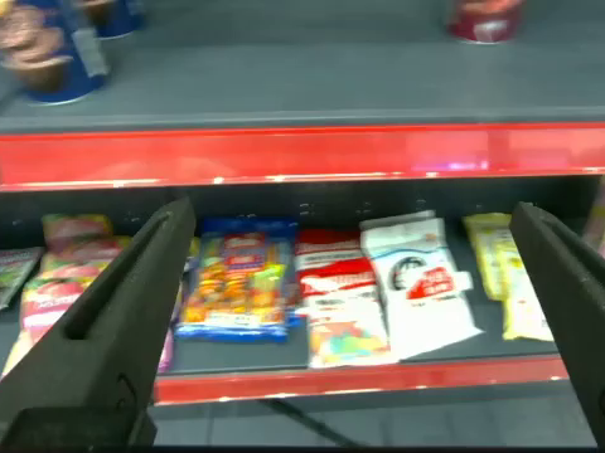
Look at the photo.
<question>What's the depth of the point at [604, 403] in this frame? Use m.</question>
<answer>From the lens, the point at [604, 403] is about 0.082 metres away.</answer>
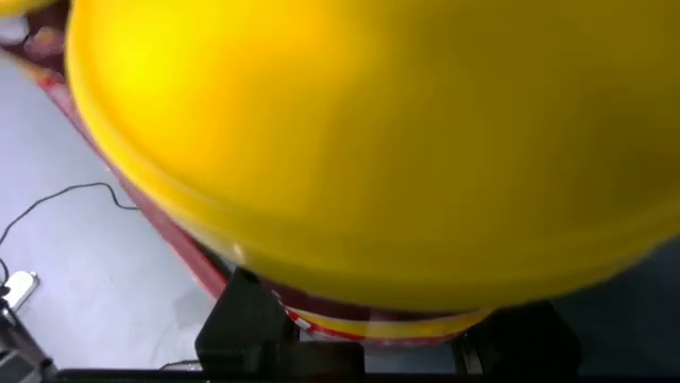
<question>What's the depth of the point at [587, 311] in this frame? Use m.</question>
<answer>From the lens, the point at [587, 311] is about 0.262 metres away.</answer>
